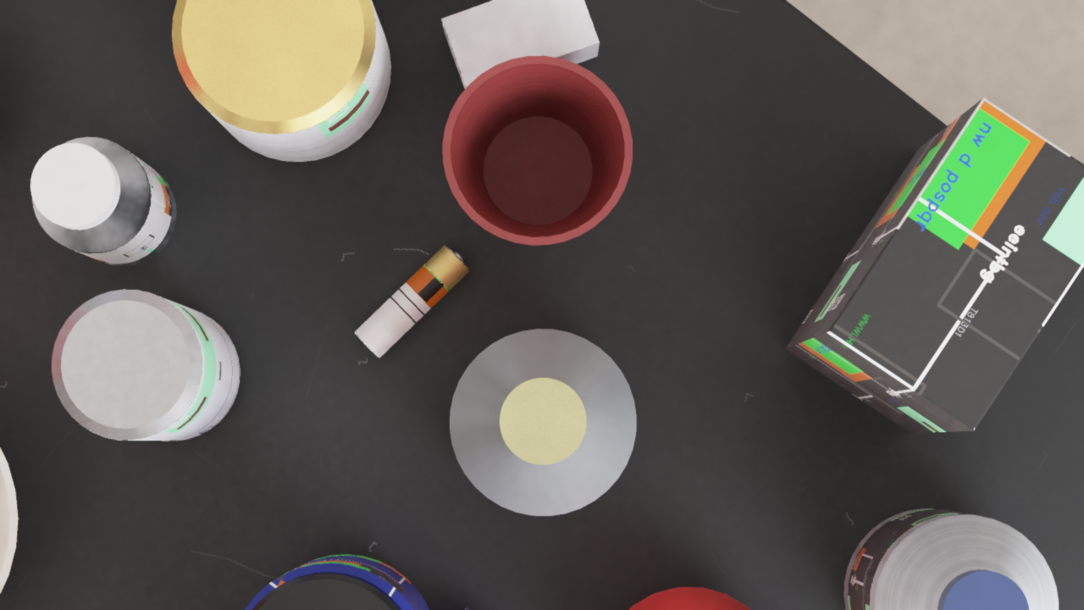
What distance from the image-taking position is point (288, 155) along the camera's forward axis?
1.105 meters

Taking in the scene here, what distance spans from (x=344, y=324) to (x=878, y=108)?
0.230 meters

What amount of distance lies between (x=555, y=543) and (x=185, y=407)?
19.2 cm

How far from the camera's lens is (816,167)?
44.63 inches

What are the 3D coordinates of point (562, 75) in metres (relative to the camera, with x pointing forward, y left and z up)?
(1.064, -0.008, 0.086)

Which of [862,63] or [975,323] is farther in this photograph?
[862,63]

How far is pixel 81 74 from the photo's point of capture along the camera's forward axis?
1.135 m

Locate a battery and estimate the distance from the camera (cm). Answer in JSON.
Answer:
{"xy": [412, 301], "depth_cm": 111.7}

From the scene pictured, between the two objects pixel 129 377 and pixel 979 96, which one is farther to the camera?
pixel 979 96

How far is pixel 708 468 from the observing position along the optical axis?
3.700 ft

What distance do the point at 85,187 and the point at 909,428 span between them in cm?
33.3

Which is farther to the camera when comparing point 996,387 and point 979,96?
point 979,96

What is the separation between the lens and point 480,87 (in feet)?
3.463

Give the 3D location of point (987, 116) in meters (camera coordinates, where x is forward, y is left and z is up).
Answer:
(0.966, -0.151, 0.064)

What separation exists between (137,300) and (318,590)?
12.2 cm

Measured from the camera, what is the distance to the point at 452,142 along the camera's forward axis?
3.461 ft

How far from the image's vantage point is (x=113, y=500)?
1127 mm

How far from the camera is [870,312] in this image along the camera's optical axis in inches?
37.90

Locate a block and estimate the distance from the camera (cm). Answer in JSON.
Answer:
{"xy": [519, 33], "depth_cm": 109.5}
